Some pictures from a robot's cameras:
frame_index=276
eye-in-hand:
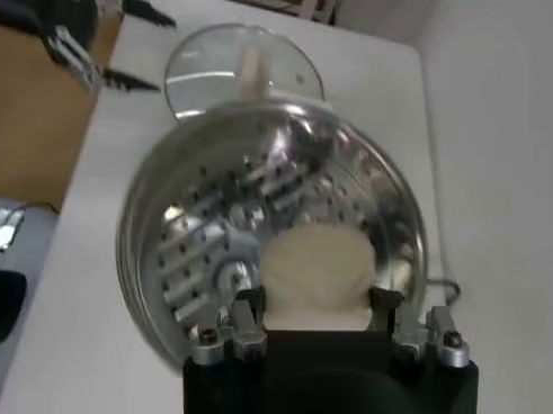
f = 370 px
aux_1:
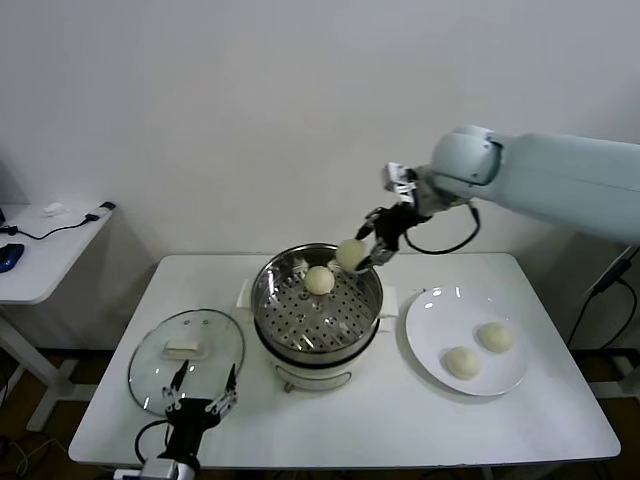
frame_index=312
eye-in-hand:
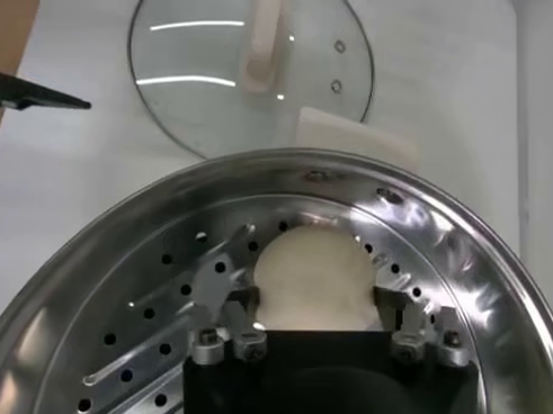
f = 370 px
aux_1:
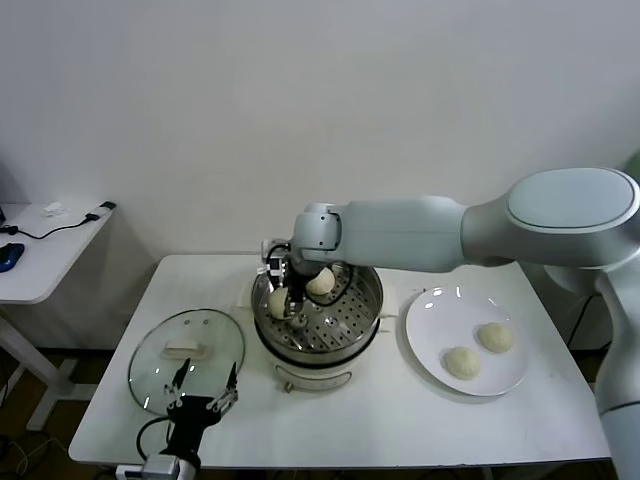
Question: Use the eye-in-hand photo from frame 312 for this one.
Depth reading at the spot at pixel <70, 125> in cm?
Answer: Approximately 39.2 cm

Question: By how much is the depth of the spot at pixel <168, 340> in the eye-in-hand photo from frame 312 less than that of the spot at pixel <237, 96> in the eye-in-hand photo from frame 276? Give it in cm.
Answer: 41.9 cm

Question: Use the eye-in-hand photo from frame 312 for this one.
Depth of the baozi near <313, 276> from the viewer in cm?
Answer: Approximately 23.4 cm

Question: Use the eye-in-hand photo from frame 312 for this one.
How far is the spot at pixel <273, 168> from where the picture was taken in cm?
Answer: Approximately 25.2 cm

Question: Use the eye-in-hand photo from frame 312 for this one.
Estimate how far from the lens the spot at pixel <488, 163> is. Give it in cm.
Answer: Approximately 46.3 cm

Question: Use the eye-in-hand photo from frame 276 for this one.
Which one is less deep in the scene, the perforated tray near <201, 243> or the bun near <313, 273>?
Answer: The bun

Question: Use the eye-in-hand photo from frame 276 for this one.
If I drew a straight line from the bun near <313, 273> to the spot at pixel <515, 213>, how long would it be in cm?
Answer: Approximately 39.7 cm

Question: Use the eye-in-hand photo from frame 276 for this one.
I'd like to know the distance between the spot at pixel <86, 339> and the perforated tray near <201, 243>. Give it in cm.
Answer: Approximately 24.0 cm

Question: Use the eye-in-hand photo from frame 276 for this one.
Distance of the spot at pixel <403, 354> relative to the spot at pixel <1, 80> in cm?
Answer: Approximately 176.8 cm

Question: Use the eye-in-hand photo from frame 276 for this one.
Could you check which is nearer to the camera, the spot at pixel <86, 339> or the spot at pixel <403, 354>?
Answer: The spot at pixel <403, 354>

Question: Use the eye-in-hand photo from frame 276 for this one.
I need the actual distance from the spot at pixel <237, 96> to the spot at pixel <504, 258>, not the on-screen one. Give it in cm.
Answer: Approximately 50.4 cm

